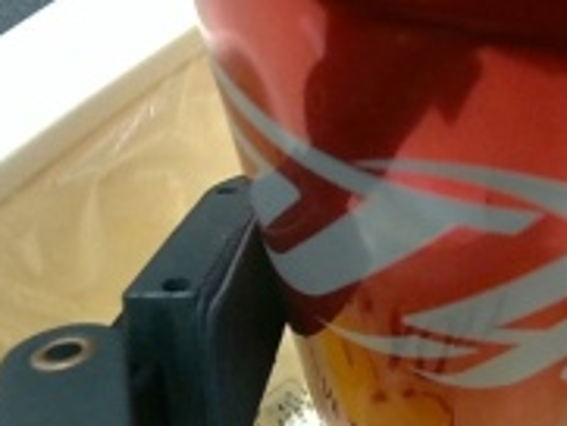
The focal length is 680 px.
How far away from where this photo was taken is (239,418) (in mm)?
83

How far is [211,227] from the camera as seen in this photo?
9.0 cm

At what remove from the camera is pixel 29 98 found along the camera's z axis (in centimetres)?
36.8

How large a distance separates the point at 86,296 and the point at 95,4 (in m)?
0.268

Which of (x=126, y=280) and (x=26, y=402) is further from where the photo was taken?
(x=126, y=280)

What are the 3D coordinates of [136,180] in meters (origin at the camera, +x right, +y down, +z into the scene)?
(-0.034, -0.008, 0.172)

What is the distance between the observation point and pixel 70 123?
0.149 metres

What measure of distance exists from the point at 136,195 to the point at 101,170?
0.014m

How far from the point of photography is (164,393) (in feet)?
0.252

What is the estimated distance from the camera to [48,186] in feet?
0.502

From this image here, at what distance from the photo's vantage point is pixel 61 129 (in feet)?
0.487

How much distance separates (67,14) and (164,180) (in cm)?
25.9

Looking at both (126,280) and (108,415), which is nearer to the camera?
(108,415)

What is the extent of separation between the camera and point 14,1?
4.694ft

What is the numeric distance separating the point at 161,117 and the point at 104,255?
1.42 inches

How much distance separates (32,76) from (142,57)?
24.3 centimetres

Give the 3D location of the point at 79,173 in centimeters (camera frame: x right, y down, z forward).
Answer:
(-4.3, -0.9, 15.8)

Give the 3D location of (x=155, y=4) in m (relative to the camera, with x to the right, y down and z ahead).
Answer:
(-0.070, -0.117, 0.395)

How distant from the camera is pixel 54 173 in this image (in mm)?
153
